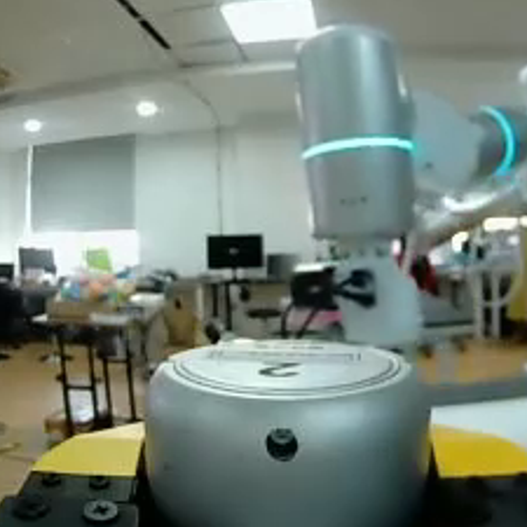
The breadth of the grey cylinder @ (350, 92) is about 3.8 inches.
